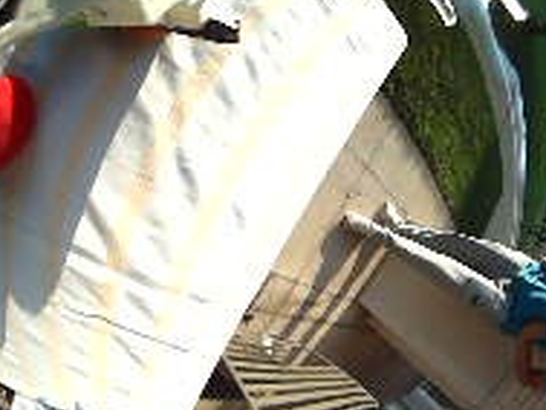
Depth reading at the surface at (x=460, y=399)?
A: 65 centimeters B: 271 centimeters C: 32 centimeters D: 133 centimeters

A

Give me the range from the camera to the surface at (x=278, y=142).
A: 21 centimeters B: 45 centimeters C: 95 centimeters

A

What's the distance to the surface at (x=382, y=356) from the camera position?
A: 148 centimeters B: 309 centimeters C: 102 centimeters D: 214 centimeters

D

How far back from the lens is the surface at (x=463, y=108)?
A: 138 centimeters B: 91 centimeters

A

Depth of the surface at (x=186, y=131) from the viewer?
A: 18 centimeters B: 11 centimeters

A

What's the z-distance of the surface at (x=362, y=333) from the camera?
A: 326 centimeters B: 175 centimeters

B

How much distance separates the camera from the surface at (x=388, y=85)?
A: 52 centimeters B: 106 centimeters C: 12 centimeters D: 25 centimeters

B

